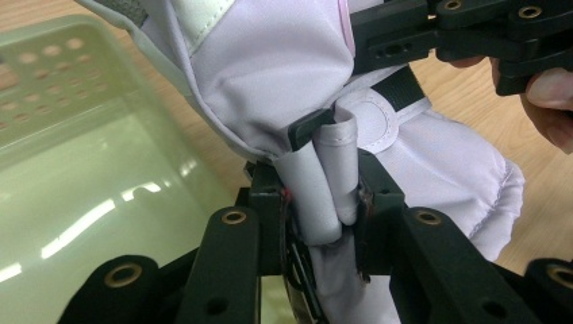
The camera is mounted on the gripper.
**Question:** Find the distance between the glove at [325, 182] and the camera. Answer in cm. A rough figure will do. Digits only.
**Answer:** 8

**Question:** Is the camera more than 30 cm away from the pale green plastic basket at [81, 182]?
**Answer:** No

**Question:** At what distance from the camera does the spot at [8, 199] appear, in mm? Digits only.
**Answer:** 222

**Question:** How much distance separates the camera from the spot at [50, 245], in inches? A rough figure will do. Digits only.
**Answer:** 9

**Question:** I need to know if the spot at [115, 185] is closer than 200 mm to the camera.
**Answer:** No

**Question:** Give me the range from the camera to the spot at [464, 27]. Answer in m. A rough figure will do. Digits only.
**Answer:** 0.10

